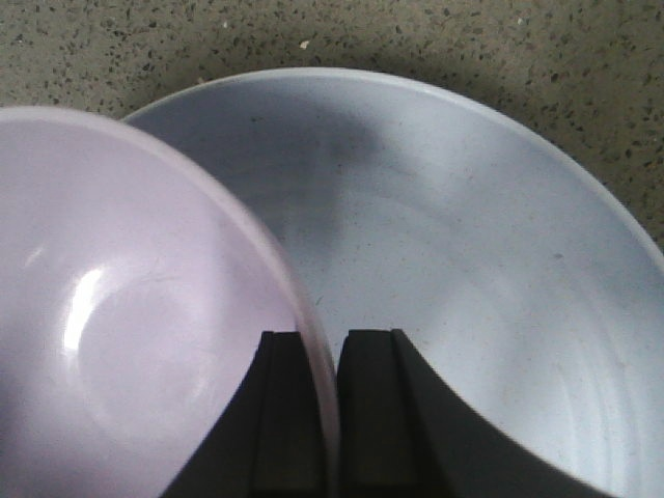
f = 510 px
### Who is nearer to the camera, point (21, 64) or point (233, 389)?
point (233, 389)

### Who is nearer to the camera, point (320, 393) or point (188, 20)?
point (320, 393)

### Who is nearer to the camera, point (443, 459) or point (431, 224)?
point (443, 459)

